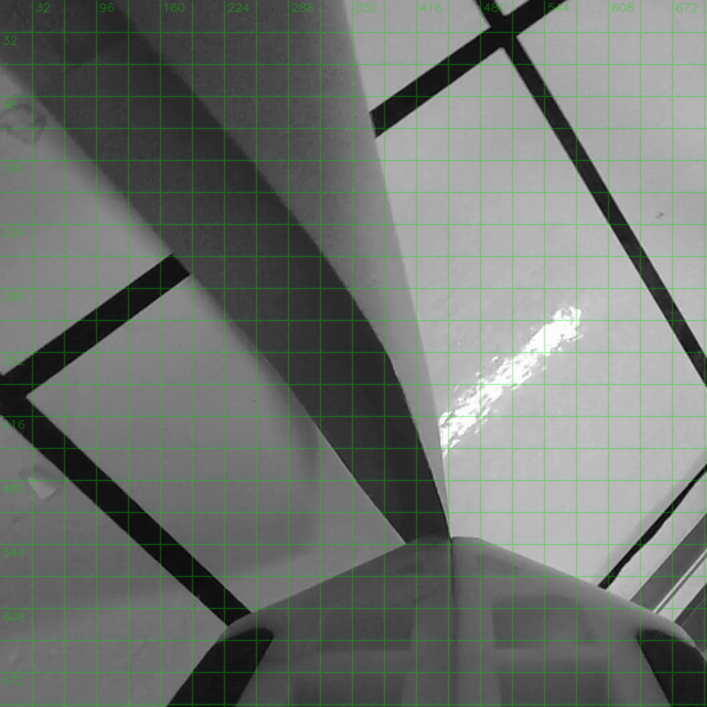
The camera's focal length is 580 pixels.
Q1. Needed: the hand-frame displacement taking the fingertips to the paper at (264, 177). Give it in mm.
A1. Left: 27 mm; up: 58 mm; forward: 20 mm

